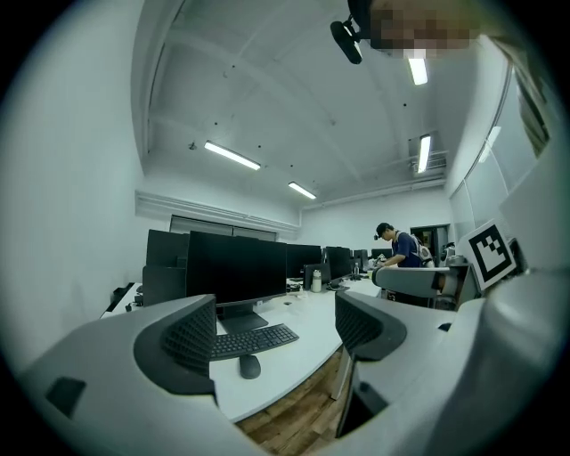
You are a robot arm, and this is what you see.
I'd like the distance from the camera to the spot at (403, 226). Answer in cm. 312.3 cm
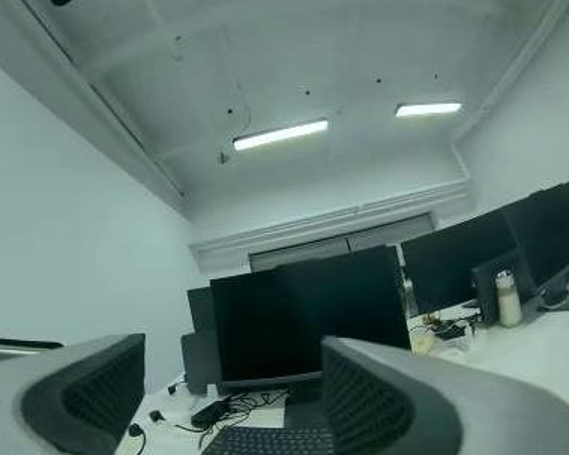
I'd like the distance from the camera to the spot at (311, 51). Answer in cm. 231.3 cm
